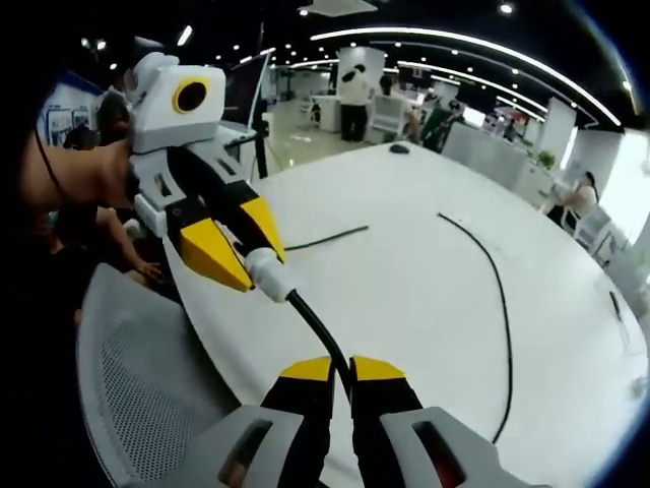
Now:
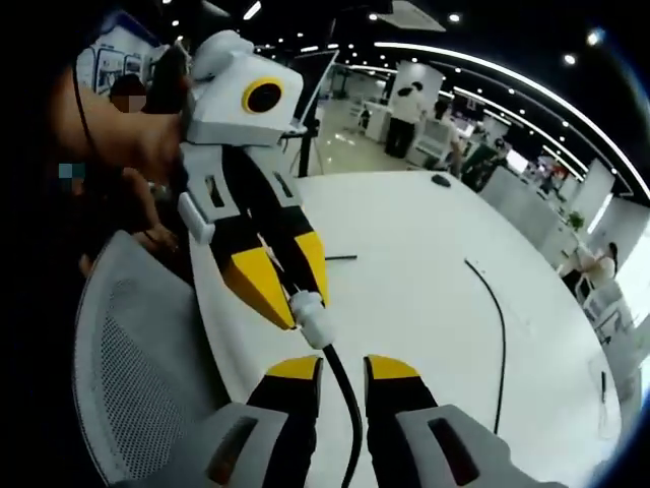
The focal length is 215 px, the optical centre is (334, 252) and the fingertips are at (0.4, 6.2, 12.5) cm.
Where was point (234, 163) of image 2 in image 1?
[178, 160]
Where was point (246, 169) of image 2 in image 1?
[190, 162]
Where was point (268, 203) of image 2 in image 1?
[214, 184]
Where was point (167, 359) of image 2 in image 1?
[168, 374]
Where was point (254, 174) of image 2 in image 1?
[198, 164]
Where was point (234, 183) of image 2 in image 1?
[180, 175]
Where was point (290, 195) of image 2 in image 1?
[234, 173]
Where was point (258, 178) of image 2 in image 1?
[202, 166]
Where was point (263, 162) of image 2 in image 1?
[205, 153]
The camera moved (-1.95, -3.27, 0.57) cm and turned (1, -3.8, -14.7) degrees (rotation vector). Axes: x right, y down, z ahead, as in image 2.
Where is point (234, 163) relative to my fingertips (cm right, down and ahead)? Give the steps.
In image 1: (178, 160)
Lens distortion: too large to triangulate
Estimated depth ~ 13.1 cm
Right of the camera ~ -7.1 cm
Down from the camera ~ -6.4 cm
From the fingertips = (right, down, depth) - fingertips = (-7.1, -6.4, 13.1) - (0.4, 6.2, 12.5) = (-7.5, -12.6, 0.6) cm
Would the fingertips close on that exact spot? no
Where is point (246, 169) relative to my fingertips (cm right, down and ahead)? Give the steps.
In image 1: (190, 162)
Lens distortion: too large to triangulate
Estimated depth ~ 13.2 cm
Right of the camera ~ -6.1 cm
Down from the camera ~ -5.8 cm
From the fingertips = (right, down, depth) - fingertips = (-6.1, -5.8, 13.2) - (0.4, 6.2, 12.5) = (-6.5, -12.0, 0.7) cm
Would the fingertips close on that exact spot? no
